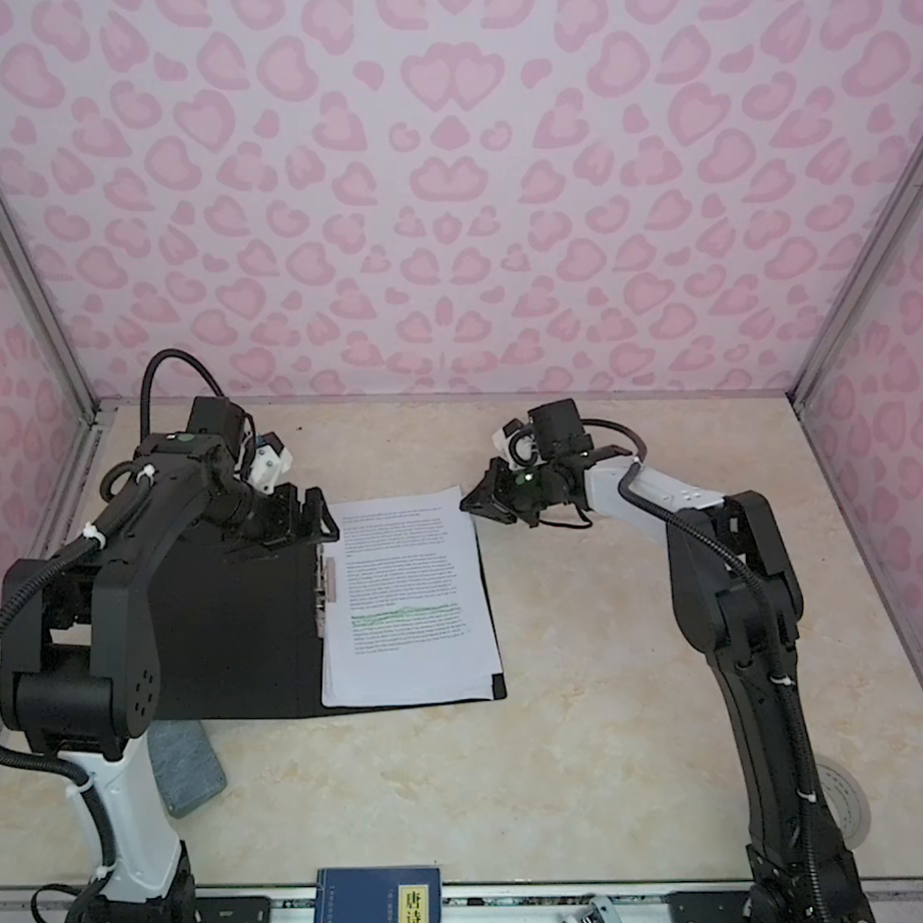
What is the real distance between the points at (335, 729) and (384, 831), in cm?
12.7
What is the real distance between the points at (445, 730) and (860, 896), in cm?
42.4
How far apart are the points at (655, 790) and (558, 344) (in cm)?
65.5
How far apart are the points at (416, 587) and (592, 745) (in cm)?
29.0
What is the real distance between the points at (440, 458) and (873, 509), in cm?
64.7
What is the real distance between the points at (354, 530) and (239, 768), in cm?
34.8
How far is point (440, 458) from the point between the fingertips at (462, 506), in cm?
11.4
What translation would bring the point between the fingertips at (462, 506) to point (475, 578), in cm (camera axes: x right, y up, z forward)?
1.3, -9.4, -6.6
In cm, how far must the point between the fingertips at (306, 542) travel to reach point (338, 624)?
11.9
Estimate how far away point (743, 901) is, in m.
0.767
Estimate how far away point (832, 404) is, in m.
1.209
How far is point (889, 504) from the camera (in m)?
1.080
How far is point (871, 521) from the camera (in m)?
1.118
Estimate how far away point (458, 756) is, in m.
0.868
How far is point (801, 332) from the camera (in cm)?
118.0
